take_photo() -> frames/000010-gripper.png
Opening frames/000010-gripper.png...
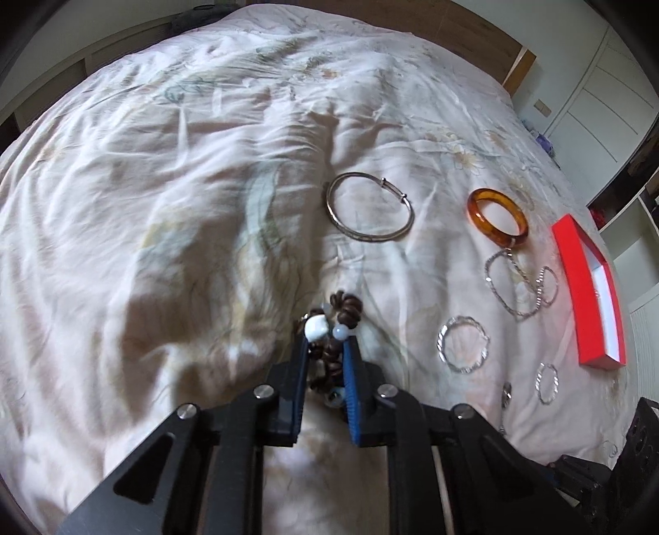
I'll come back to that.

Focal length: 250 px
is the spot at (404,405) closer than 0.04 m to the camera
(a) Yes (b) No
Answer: b
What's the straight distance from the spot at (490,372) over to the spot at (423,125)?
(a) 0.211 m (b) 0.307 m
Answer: b
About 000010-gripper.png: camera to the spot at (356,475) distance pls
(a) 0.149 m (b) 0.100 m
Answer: b
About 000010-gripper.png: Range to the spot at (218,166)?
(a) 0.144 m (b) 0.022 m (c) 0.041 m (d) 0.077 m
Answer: a
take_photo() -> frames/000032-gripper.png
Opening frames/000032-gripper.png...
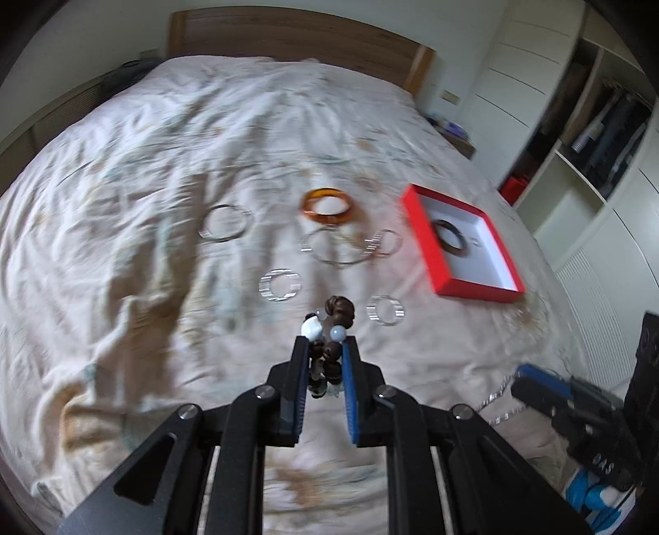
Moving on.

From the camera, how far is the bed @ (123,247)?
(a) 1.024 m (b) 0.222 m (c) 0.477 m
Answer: b
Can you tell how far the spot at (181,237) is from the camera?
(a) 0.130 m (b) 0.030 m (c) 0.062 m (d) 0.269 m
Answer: d
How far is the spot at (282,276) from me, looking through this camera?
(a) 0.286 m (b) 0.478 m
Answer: a
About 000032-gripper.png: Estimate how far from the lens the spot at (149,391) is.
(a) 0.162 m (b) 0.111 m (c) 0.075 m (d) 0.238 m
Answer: a
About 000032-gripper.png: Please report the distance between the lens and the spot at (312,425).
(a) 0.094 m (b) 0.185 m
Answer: b
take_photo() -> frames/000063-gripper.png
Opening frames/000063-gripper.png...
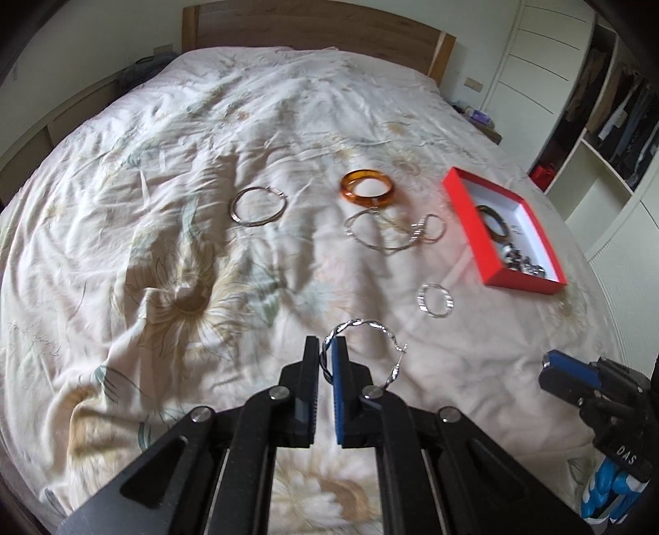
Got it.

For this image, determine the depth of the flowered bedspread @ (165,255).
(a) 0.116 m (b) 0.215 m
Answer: b
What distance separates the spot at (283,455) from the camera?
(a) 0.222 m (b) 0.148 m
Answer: b
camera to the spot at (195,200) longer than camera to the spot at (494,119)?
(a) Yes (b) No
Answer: b
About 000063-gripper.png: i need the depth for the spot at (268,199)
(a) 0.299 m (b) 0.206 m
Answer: a
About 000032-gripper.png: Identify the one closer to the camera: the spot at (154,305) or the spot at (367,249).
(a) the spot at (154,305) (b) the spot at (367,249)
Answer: a
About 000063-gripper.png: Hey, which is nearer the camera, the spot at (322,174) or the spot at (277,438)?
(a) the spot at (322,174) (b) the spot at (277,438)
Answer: b
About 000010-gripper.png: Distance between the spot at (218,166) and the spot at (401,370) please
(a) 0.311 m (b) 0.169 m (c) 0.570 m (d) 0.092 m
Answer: b
